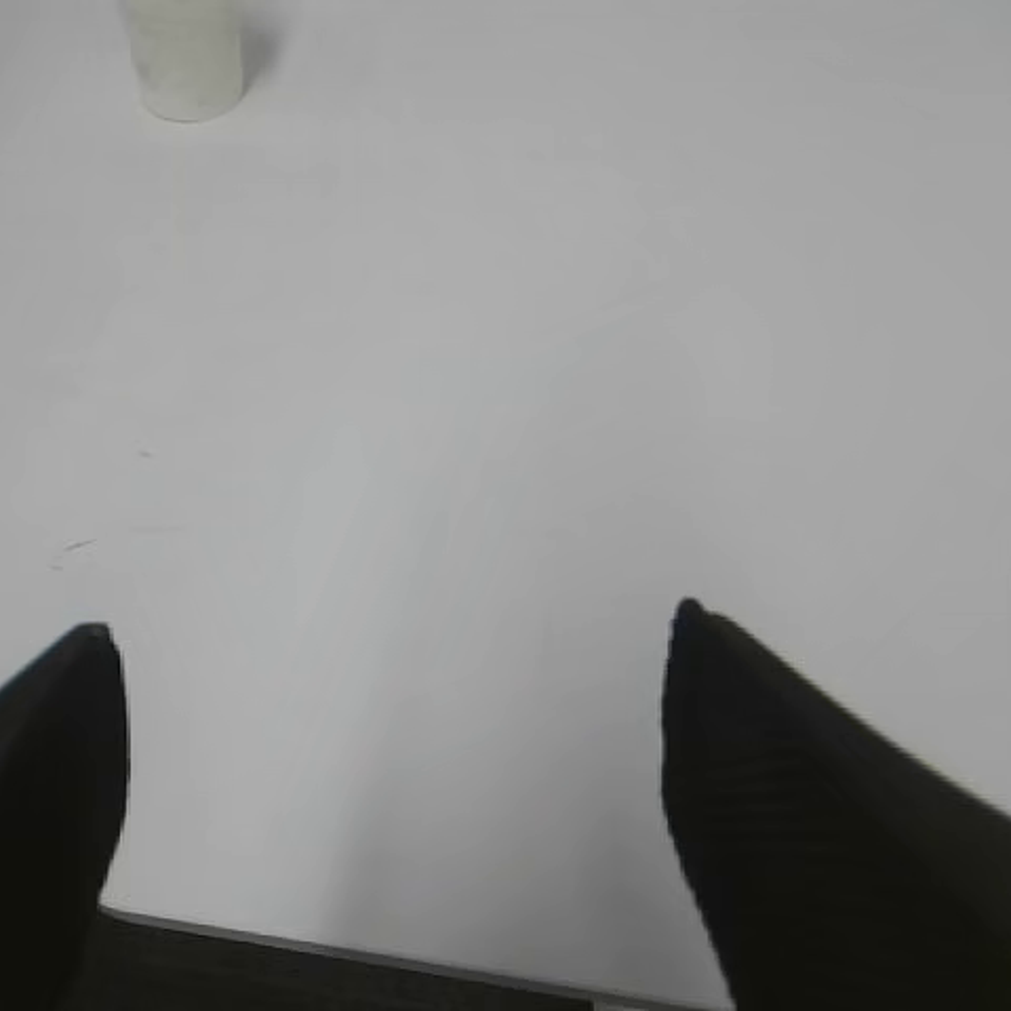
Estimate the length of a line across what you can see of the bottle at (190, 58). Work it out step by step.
Physical size ≈ 5.1 cm
Edge pixels: (135, 62), (240, 55)
Apparent size = sqrt((240 - 135)^2 + (62 - 55)^2) = 105 px
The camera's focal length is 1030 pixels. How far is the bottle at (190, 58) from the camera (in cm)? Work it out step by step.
Distance = focal length * physical size / apparent size = 1030 * 5.1 / 105 = 50.0 cm
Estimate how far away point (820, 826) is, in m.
0.08
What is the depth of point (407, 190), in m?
0.50
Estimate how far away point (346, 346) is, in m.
0.44
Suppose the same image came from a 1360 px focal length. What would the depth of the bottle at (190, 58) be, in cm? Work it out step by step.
Distance = focal length * physical size / apparent size = 1360 * 5.1 / 105 = 66.1 cm
